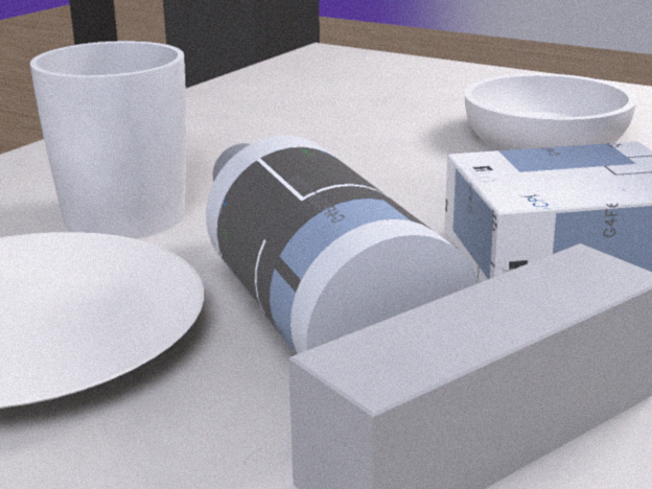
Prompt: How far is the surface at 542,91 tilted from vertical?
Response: 14°

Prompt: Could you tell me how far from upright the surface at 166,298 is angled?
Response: 60°

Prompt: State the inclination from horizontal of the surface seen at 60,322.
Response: 0°

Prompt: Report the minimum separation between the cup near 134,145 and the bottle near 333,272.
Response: 0.027 m

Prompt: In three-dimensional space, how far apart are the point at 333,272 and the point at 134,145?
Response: 0.187 m

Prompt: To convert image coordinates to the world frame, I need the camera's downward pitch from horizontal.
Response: 24°

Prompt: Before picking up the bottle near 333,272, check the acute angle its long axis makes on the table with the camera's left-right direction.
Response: 67°

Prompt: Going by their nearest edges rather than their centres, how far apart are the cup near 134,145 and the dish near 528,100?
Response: 0.190 m

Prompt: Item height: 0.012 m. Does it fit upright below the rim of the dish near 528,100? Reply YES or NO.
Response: YES

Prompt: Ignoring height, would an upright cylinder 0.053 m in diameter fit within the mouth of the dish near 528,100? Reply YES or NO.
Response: YES

